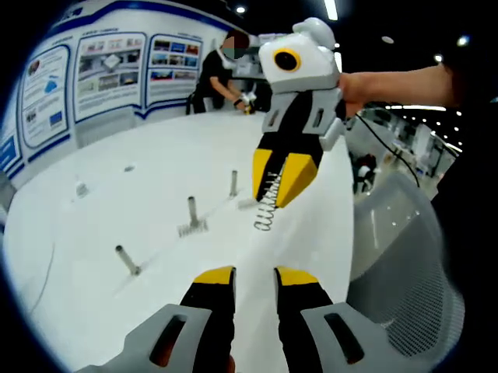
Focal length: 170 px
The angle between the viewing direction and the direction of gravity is 57 degrees.
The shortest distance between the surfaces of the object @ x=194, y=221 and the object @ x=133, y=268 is 117 millimetres.
